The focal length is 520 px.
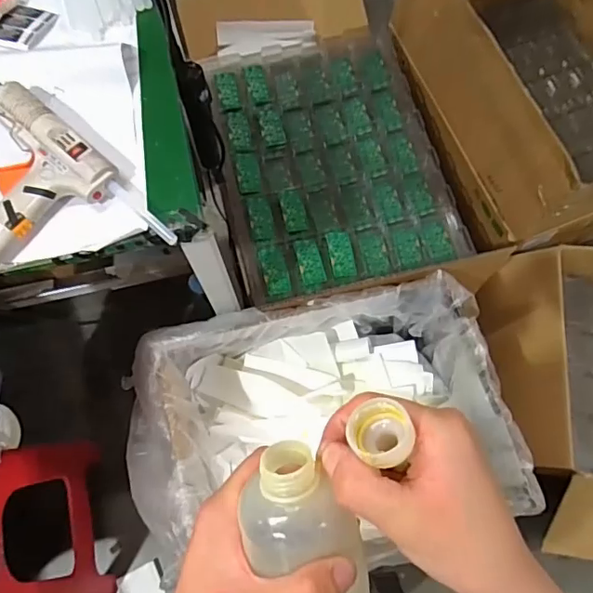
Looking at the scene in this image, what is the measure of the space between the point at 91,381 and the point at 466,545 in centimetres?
130.1

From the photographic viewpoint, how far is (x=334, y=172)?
3.720 ft

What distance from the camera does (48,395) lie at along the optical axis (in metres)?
1.33

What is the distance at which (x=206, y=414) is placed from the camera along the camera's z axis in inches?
40.05

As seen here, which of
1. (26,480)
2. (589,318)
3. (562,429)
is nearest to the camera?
(26,480)

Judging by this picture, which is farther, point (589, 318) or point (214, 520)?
point (589, 318)

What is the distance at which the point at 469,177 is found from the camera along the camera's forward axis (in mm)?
1251

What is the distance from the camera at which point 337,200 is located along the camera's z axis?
43.77 inches

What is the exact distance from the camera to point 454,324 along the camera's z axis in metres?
0.87

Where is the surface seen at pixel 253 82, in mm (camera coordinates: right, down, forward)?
(-99, -491, 1197)

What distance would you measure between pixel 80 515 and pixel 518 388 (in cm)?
96.1

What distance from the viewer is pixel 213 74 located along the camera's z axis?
1.20 m

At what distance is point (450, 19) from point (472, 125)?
0.24 m

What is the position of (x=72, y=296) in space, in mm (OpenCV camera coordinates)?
(-578, 1, 1350)

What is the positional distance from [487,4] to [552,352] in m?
0.96

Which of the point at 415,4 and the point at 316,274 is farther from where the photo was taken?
the point at 415,4

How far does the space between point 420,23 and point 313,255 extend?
2.091 ft

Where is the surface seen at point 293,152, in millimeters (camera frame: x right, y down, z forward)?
(-7, -318, 1154)

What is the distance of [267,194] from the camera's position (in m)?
1.11

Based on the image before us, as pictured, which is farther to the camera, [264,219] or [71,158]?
[264,219]

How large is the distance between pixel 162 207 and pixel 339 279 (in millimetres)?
533

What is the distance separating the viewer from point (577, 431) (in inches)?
50.28

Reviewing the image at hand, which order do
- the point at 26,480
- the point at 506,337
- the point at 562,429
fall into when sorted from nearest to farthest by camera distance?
the point at 26,480
the point at 562,429
the point at 506,337
